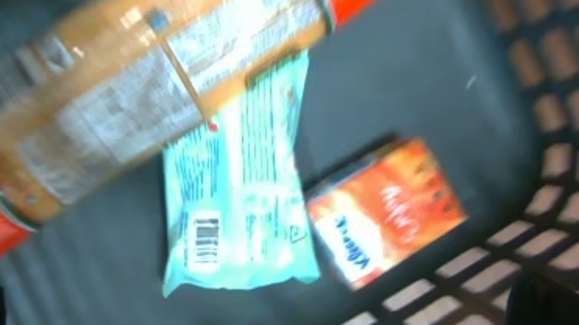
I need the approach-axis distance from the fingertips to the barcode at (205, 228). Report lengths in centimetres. The barcode at (205, 228): 13.4 cm.
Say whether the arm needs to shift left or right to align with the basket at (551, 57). The basket at (551, 57)? right.
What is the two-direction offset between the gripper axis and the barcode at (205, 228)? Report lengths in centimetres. Move 2.1 cm to the left and 9.0 cm down.
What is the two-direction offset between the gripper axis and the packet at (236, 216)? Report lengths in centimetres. The in-plane displacement from the gripper axis to the packet at (236, 216) amounts to 0.5 cm to the left and 8.5 cm down.
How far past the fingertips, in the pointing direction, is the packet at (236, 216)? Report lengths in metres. Approx. 0.138 m.
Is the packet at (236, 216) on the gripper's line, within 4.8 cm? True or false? False.
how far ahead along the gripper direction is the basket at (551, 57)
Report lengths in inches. Roughly 7.5 in.
